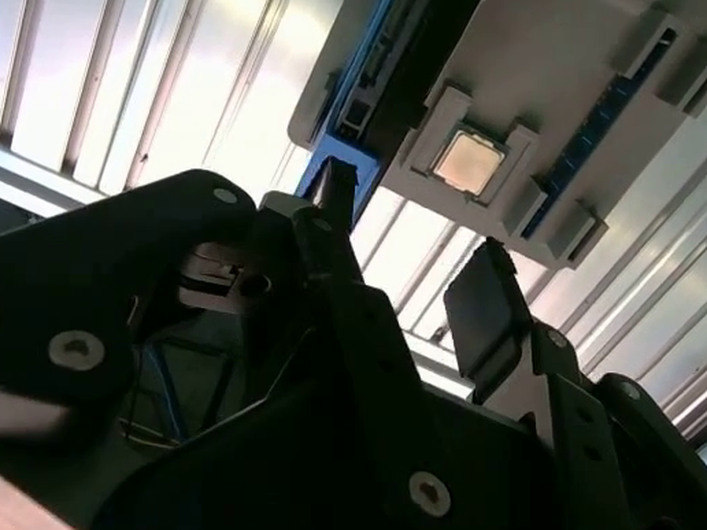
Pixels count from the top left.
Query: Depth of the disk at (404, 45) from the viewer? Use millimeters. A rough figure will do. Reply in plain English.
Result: The disk at (404, 45) has a depth from the camera of 164 mm.
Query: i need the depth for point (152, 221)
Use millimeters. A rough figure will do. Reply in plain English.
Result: The estimated depth of point (152, 221) from the camera is 94 mm.
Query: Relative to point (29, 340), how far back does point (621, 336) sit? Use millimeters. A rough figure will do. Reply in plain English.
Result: The distance from the camera to point (621, 336) exceeds that to point (29, 340) by 336 mm.
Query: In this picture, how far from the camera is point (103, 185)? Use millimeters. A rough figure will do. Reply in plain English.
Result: The picture puts point (103, 185) at a depth of 359 mm.
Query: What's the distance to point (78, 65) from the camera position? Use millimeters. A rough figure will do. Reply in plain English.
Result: The camera sees point (78, 65) at a depth of 322 mm.
